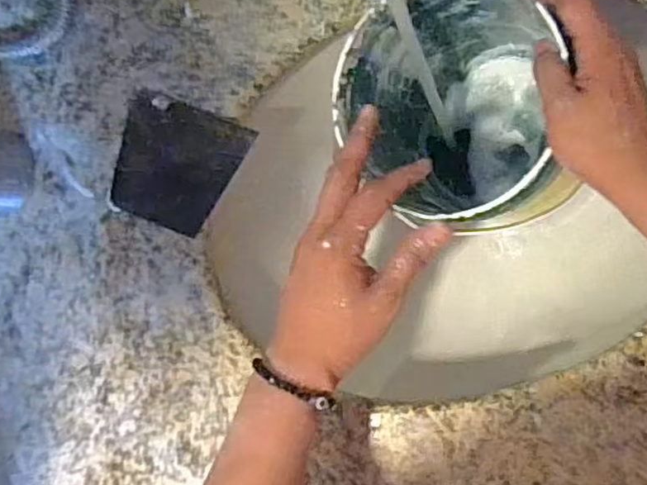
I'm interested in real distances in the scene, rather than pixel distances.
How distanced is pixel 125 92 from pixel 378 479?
368 millimetres

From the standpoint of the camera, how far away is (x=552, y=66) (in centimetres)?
37.7

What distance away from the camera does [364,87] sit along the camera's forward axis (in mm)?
494

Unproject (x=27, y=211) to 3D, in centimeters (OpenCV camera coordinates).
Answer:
(-22.9, -2.7, 59.1)

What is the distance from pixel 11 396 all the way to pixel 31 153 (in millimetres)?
193

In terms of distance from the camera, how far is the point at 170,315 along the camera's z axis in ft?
1.834

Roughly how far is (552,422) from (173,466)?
0.966ft

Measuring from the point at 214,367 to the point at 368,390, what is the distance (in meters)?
0.125

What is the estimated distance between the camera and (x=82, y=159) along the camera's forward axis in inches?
22.75

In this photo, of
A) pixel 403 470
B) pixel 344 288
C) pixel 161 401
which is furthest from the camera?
pixel 161 401

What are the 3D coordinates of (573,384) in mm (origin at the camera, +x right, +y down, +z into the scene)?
(189, 109, 471)

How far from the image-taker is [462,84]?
60.4 cm

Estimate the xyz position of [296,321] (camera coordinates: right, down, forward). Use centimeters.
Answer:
(-1.3, 5.0, 43.0)

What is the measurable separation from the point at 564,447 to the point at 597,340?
3.94 inches

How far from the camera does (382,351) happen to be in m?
0.580

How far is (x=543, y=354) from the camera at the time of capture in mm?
543

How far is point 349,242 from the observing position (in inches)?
16.50

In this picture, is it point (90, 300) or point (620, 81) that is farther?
point (90, 300)

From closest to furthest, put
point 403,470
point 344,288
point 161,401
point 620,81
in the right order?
point 620,81 < point 344,288 < point 403,470 < point 161,401

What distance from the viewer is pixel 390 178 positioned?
0.439 metres

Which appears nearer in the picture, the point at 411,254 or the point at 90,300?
the point at 411,254

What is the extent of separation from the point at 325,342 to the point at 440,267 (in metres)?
0.220

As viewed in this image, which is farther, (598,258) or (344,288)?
(598,258)
